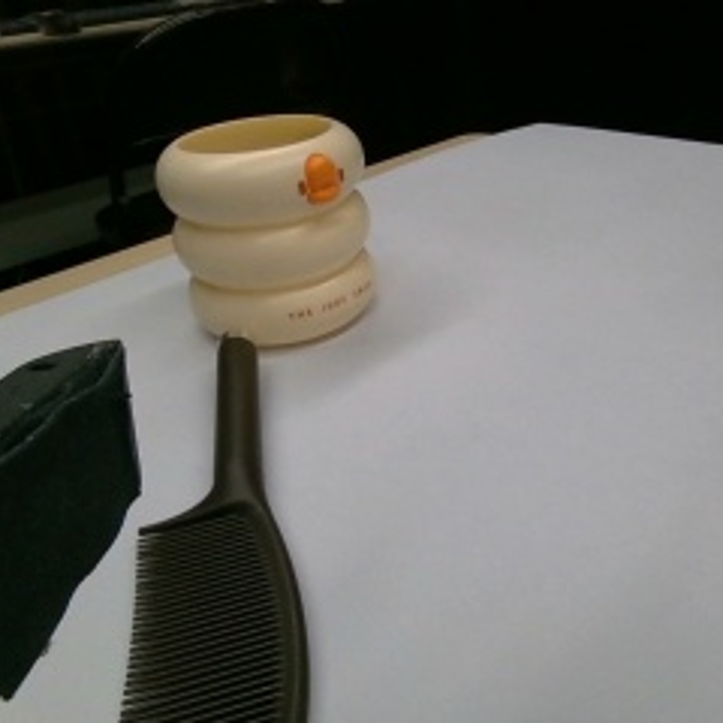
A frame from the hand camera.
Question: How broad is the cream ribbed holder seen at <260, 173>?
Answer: about 9.9 cm

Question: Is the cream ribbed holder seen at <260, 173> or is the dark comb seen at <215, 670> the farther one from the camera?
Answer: the cream ribbed holder

